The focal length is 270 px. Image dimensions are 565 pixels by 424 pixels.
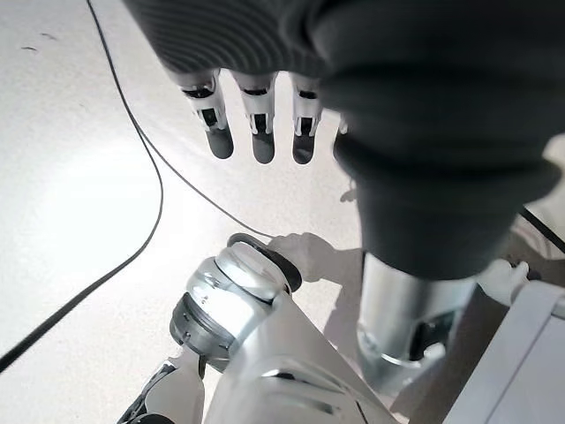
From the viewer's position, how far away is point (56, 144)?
0.582 m

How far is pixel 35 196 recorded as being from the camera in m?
0.578

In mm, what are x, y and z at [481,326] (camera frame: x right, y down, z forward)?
(474, 217, 637)

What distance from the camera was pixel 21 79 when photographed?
22.91 inches

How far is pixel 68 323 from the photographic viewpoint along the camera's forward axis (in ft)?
1.848

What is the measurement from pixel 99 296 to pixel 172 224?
210 millimetres

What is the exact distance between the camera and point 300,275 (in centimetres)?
60.7

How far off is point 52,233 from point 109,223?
11.8 cm

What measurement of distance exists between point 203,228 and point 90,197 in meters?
0.243

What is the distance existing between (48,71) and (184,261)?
49.8 centimetres

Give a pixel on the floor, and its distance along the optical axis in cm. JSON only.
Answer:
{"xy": [80, 195], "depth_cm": 57.9}

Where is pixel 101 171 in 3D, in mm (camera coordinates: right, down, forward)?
(-374, -131, 581)

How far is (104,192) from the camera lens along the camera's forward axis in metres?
0.580

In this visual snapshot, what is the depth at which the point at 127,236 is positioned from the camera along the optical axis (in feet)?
1.899

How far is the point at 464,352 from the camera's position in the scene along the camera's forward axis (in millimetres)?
637
